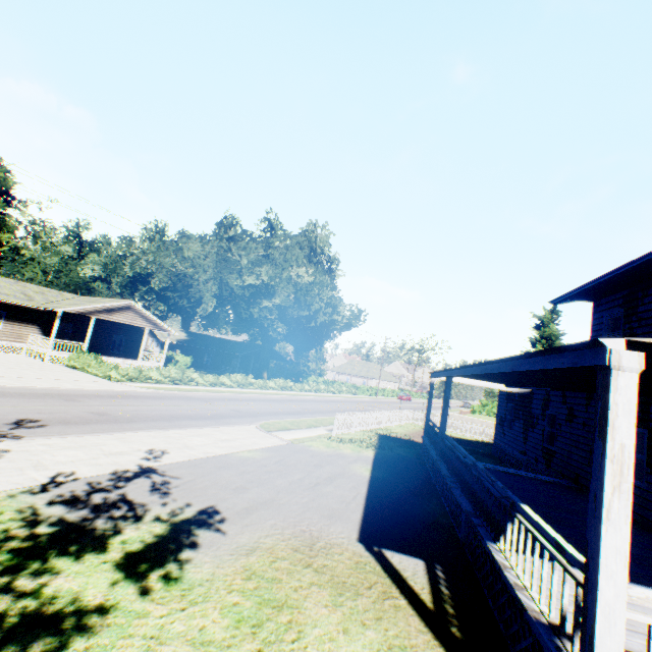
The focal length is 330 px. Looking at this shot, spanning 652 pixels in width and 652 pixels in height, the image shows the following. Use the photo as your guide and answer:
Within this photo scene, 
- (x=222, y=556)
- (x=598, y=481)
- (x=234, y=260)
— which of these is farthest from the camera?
(x=234, y=260)

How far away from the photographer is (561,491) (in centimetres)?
1102

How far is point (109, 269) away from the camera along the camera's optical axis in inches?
2183

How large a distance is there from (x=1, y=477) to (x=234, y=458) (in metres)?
5.86

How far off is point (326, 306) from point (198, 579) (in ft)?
115

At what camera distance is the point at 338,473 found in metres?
11.8

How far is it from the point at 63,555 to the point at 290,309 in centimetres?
3354

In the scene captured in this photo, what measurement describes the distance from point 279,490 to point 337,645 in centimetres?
509

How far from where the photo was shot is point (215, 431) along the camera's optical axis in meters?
14.4

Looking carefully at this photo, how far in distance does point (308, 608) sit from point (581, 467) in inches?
467

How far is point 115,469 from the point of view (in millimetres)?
8656

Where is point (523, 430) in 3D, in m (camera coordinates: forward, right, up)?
(17.17, 10.38, -5.50)

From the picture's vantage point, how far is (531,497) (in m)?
9.62

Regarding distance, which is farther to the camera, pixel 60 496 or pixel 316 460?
pixel 316 460

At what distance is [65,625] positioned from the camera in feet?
13.0

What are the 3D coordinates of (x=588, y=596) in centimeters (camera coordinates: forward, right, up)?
(324, 261, -269)

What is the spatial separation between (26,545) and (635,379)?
8667 millimetres

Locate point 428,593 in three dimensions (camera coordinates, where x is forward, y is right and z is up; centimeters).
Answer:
(580, 182, -476)

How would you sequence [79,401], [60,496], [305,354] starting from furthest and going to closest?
[305,354] > [79,401] > [60,496]

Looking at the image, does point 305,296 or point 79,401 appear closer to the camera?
point 79,401

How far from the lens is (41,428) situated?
10.7 meters

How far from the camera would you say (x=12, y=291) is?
29.1m

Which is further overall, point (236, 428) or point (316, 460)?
point (236, 428)
